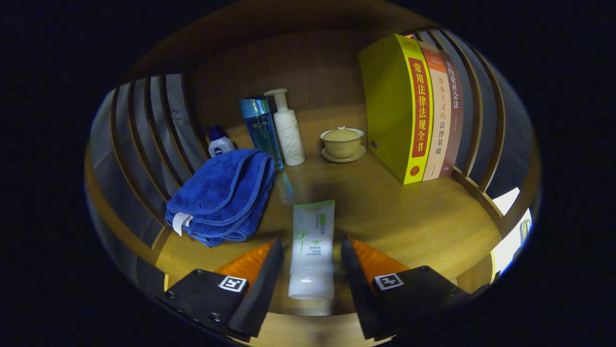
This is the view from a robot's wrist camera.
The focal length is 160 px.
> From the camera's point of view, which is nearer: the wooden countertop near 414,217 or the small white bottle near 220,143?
wooden countertop
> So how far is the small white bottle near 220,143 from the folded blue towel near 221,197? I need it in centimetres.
20.0
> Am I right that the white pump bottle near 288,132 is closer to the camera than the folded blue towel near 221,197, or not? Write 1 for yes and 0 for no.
0
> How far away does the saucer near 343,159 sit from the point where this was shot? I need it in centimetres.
29.3
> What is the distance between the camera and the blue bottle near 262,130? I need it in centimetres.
26.9
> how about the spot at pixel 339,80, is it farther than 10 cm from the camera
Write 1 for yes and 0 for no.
1
